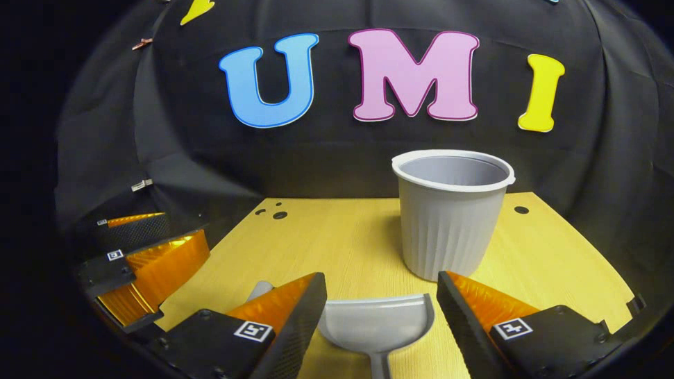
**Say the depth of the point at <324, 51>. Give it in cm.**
51.3 centimetres

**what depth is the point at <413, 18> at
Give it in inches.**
15.6 inches

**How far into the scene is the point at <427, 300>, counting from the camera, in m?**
0.329 metres

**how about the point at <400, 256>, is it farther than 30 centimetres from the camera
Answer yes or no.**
yes

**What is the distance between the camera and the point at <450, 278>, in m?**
0.119 metres

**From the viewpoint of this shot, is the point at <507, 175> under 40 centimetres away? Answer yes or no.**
yes

